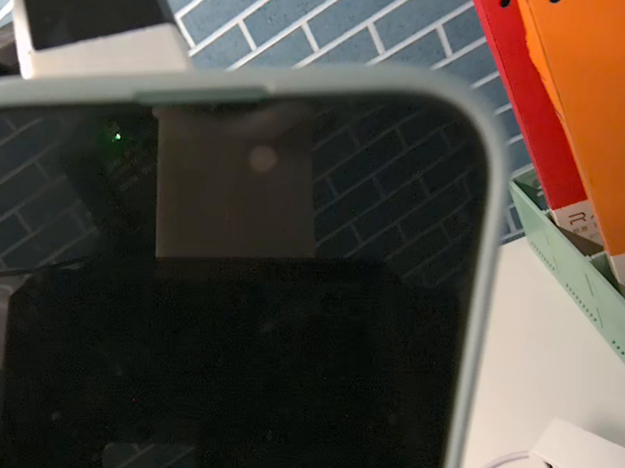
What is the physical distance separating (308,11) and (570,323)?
0.40m

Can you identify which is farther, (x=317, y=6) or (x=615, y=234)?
(x=317, y=6)

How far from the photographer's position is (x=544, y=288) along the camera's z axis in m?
0.57

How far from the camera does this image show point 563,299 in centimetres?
54.6

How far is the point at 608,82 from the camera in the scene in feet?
1.24

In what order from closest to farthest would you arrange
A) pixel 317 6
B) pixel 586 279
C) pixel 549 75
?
pixel 549 75 → pixel 586 279 → pixel 317 6

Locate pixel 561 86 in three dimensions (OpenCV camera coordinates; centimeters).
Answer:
(16.4, -9.5, 38.3)

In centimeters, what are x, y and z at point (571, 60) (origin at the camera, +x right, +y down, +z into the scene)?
(16.8, -10.9, 37.7)

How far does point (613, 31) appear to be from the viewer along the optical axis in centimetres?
36.7

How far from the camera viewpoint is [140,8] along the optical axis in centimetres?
8.6

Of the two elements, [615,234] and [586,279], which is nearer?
[615,234]

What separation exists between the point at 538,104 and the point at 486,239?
43.8 centimetres

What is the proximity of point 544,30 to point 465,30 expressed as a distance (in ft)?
0.72

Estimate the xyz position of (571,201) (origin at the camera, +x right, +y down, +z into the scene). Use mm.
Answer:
(217, -26, 483)

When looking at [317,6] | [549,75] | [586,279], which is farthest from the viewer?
[317,6]

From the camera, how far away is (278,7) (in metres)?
0.55

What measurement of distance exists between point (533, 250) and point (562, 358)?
15.8 cm

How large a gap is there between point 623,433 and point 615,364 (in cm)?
6.5

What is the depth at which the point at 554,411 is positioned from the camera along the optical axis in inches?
17.88

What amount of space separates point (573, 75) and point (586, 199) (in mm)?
136

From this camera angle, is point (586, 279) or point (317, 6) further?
point (317, 6)

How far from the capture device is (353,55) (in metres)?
0.58

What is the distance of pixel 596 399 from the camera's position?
0.45 meters
